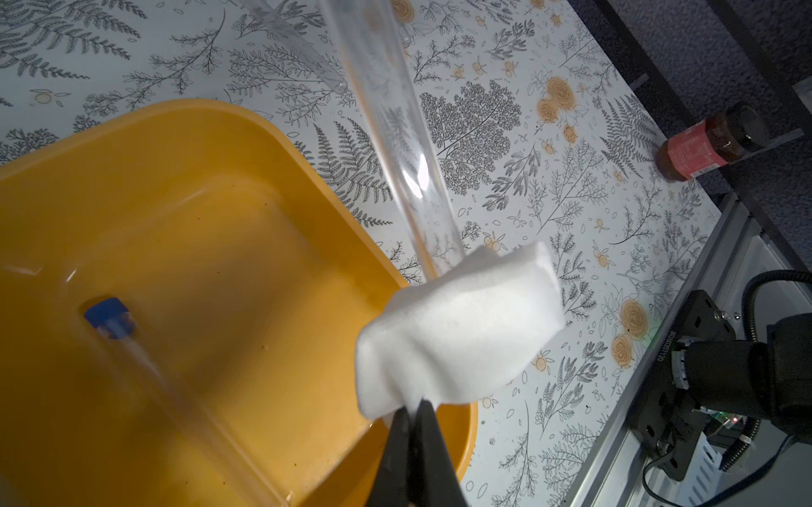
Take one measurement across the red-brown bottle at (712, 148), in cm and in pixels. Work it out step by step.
Actual size ≈ 5.5 cm
Edge pixels: (700, 122), (721, 165)
Size in pixels = √((721 - 700)² + (165 - 122)²) = 48 px
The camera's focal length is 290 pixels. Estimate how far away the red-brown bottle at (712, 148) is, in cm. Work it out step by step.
Distance from the camera = focal length · actual size / size in pixels = 290 · 5.5 / 48 = 33.2 cm
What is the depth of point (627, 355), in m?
0.293
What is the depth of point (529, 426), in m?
0.240
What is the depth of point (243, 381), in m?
0.181
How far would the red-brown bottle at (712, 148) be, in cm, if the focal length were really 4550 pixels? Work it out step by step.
Distance from the camera = focal length · actual size / size in pixels = 4550 · 5.5 / 48 = 521.4 cm
